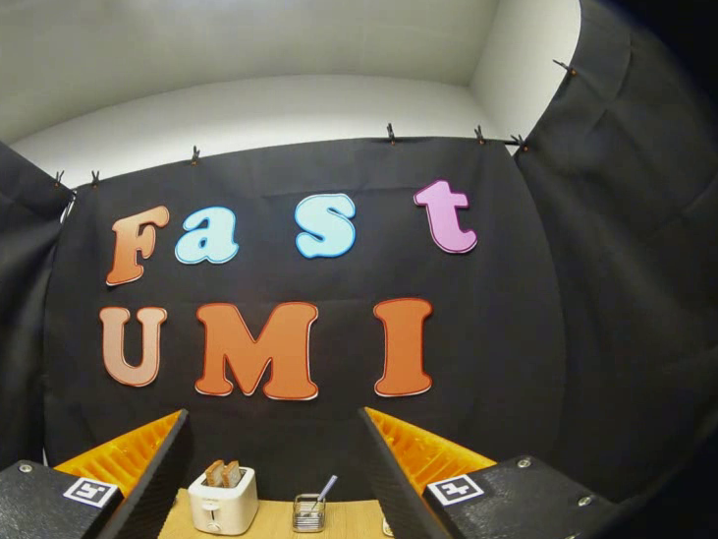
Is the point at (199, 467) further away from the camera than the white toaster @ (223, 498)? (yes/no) yes
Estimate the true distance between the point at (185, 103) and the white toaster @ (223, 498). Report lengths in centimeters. 262.4 cm
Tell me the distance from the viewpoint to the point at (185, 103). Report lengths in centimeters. 185.5 cm
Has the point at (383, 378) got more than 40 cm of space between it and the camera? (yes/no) yes
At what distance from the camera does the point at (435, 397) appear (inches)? 30.0 in
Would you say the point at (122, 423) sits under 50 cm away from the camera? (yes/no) no
